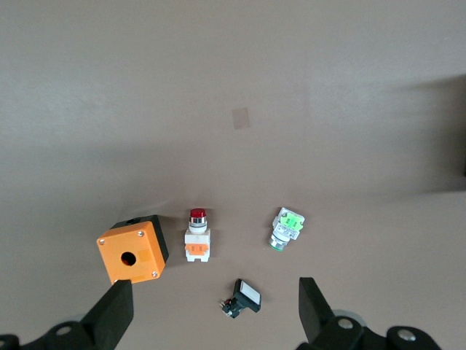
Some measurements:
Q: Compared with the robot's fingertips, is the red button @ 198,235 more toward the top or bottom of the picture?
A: The red button @ 198,235 is closer to the top edge than the robot's fingertips.
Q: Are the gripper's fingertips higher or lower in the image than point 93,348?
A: The gripper's fingertips are higher in the image.
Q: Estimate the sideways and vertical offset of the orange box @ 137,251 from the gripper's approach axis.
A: Move 127mm left and 60mm down.
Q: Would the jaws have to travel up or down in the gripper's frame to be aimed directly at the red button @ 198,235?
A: It's down.
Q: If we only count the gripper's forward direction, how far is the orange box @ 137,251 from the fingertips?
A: About 223mm.
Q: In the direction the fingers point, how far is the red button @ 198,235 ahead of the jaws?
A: Still 258mm.
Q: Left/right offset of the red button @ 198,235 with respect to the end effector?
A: Looks like 46mm left.
